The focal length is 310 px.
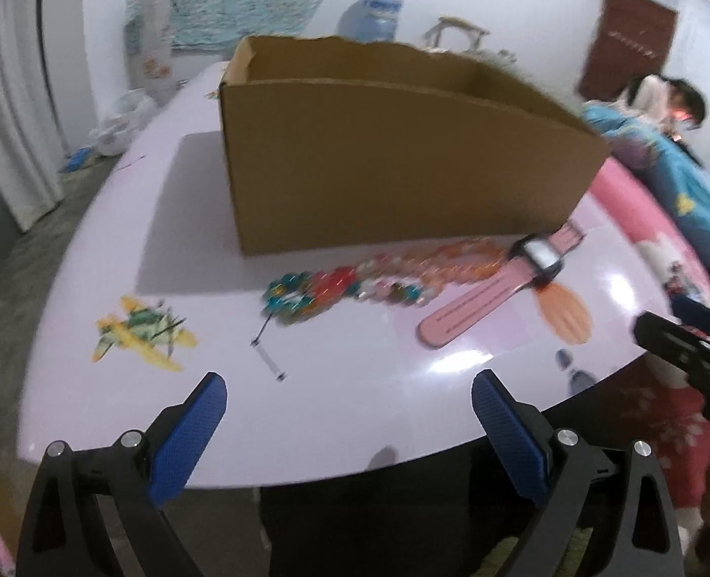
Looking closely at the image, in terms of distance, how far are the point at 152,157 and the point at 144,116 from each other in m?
1.454

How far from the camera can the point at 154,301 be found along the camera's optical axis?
0.157 m

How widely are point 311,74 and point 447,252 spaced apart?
24.9cm

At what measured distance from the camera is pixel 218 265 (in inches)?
7.16

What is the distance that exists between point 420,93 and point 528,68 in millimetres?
2817

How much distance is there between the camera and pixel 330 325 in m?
0.169

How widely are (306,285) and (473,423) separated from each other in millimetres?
120

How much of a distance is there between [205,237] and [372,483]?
182 millimetres

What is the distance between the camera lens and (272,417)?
0.438 feet

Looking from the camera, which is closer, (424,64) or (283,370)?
(283,370)

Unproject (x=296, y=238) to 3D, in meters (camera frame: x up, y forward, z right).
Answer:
(0.031, 0.192, -0.037)

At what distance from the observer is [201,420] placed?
0.084 metres

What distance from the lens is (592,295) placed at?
0.714 ft

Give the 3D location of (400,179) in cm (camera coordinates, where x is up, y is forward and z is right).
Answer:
(6.6, 17.8, 2.8)

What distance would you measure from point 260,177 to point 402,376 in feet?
0.426

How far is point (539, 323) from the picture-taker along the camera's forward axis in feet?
0.624

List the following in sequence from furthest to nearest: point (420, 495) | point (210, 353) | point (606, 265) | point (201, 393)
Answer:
point (606, 265), point (210, 353), point (420, 495), point (201, 393)

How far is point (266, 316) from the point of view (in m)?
0.165

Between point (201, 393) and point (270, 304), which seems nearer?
point (201, 393)

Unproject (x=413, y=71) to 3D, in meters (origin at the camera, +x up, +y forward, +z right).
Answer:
(0.262, 0.300, 0.071)

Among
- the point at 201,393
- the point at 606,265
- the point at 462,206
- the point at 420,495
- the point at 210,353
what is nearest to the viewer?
the point at 201,393

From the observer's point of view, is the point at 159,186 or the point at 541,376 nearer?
the point at 541,376

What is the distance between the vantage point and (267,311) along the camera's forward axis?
0.167 m
